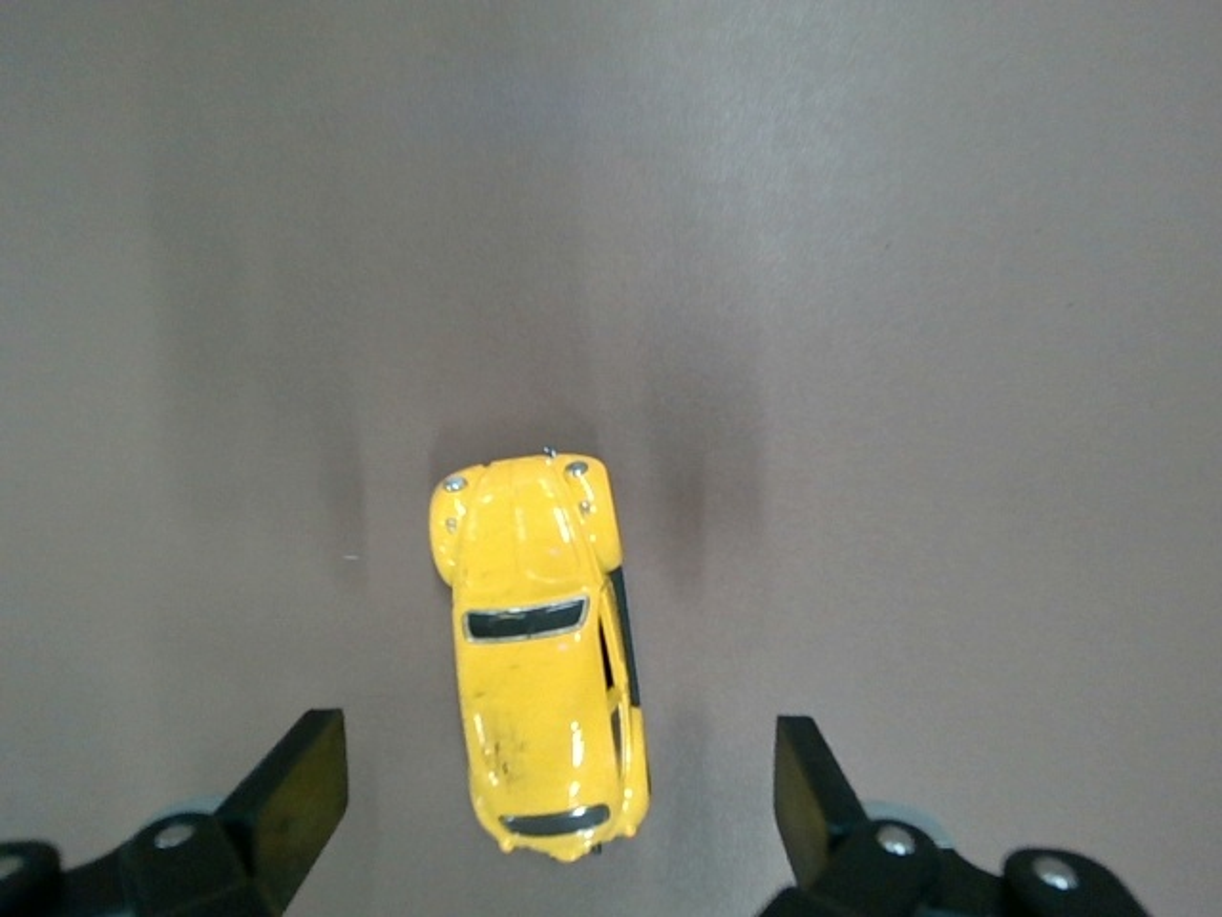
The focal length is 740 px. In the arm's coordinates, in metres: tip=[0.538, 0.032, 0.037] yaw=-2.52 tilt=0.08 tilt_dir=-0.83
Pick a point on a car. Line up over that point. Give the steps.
Car: pixel (539, 646)
Where the gripper would land: (567, 730)
Offset right in the image ≈ -0.005 m
Offset up in the image ≈ 0.021 m
Image right, in the arm's axes = (cos(yaw), sin(yaw)) = (cos(-2.52), sin(-2.52)) = (-0.813, -0.582)
Image up, in the arm's axes = (-sin(yaw), cos(yaw)) = (0.582, -0.813)
Move = offset right · image right + offset up · image up = -0.005 · (-0.813, -0.582) + 0.021 · (0.582, -0.813) = (0.016, -0.014) m
Goal = tip + move = (0.538, 0.032) + (0.016, -0.014) = (0.554, 0.018) m
Length of the move = √(0.016² + (-0.014)²) = 0.021 m
Lined up before moving (within 0.02 m)? 0.021 ≥ 0.02, so no
